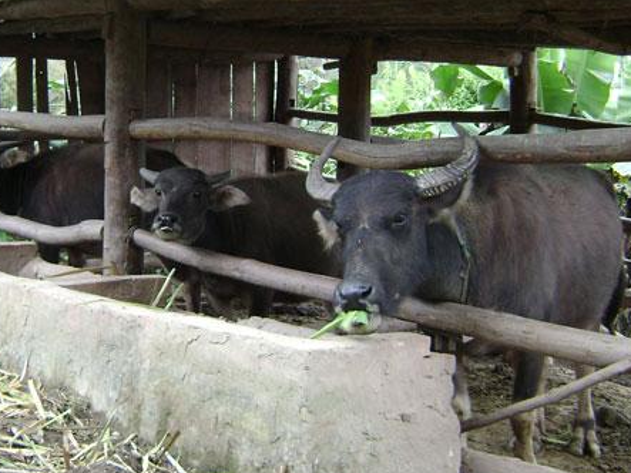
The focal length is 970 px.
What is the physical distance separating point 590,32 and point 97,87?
17.6ft

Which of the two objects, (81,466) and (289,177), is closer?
(81,466)

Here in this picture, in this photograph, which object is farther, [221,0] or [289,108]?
[289,108]

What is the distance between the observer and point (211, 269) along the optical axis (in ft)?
21.6

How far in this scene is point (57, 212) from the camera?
897 cm

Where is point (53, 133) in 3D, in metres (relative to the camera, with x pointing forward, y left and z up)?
(7.84, 2.13, 0.84)

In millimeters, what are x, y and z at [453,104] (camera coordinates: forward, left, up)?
(15276, -2186, 2086)

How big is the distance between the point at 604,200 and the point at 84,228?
387 cm

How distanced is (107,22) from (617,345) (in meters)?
4.39

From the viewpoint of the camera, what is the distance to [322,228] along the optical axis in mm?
5223

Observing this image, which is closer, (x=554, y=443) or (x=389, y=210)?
(x=389, y=210)

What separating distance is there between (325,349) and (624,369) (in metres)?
1.30

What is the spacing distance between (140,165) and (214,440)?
351cm

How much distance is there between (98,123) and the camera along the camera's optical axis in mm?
7169

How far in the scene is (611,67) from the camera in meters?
10.6

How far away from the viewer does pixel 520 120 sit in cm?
883

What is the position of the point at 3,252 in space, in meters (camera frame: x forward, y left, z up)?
(7.13, 2.29, -0.12)

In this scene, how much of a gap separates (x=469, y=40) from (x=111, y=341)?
4.65 metres

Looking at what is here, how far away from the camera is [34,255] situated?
24.0 feet

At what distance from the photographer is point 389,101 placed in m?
16.8

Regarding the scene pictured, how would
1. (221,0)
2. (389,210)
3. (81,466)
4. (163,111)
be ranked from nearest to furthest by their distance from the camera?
(81,466) → (389,210) → (221,0) → (163,111)

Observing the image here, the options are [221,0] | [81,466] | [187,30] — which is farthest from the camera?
[187,30]

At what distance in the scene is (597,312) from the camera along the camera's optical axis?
6.53 metres
